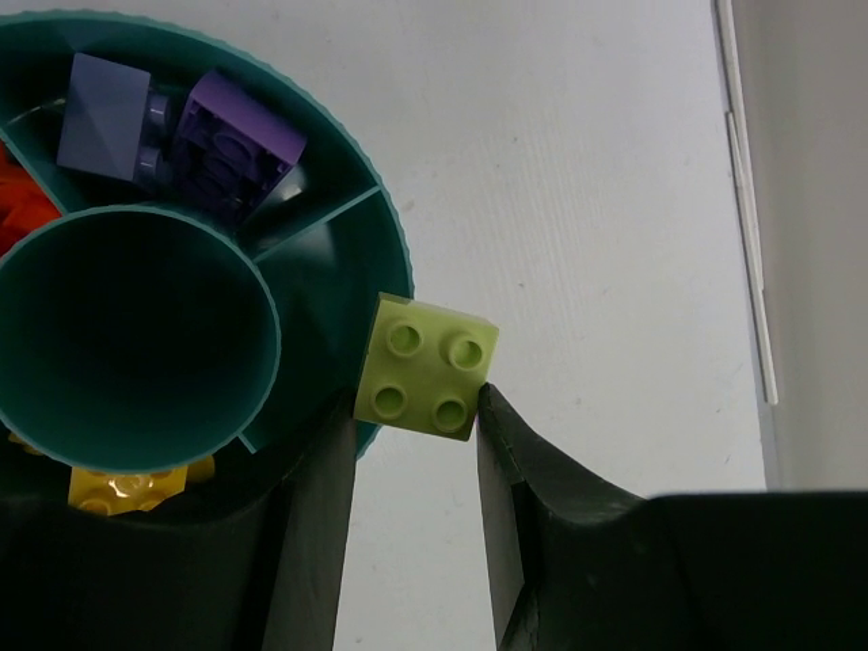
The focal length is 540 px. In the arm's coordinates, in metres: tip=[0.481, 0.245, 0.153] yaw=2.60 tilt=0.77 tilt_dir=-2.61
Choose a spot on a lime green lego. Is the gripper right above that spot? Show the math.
Lime green lego: at (429, 351)
Going straight down, the gripper lands at: (418, 398)
Error right in the image ≈ -0.001 m
Error up in the image ≈ 0.016 m
Image right, in the arm's axes = (cos(yaw), sin(yaw)) = (cos(2.60), sin(2.60)) = (-0.857, 0.516)
Image up, in the arm's axes = (-sin(yaw), cos(yaw)) = (-0.516, -0.857)
Move = error right × image right + error up × image up = -0.001 × (-0.857, 0.516) + 0.016 × (-0.516, -0.857) = (-0.007, -0.014) m
Target = tip + move = (0.481, 0.245) + (-0.007, -0.014) = (0.474, 0.231) m
Length of the move = √((-0.007)² + (-0.014)²) = 0.016 m
Lined up (within 0.02 m)? 0.016 < 0.02, so yes
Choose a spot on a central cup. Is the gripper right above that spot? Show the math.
Central cup: at (140, 328)
Going straight down, the gripper lands at: (418, 398)
Error right in the image ≈ -0.073 m
Error up in the image ≈ 0.012 m
Image right, in the arm's axes = (cos(yaw), sin(yaw)) = (cos(2.60), sin(2.60)) = (-0.857, 0.516)
Image up, in the arm's axes = (-sin(yaw), cos(yaw)) = (-0.516, -0.857)
Move = error right × image right + error up × image up = -0.073 × (-0.857, 0.516) + 0.012 × (-0.516, -0.857) = (0.056, -0.048) m
Target = tip + move = (0.481, 0.245) + (0.056, -0.048) = (0.537, 0.197) m
Length of the move = √(0.056² + (-0.048)²) = 0.074 m
Lined up (within 0.02 m)? 0.074 ≥ 0.02, so no
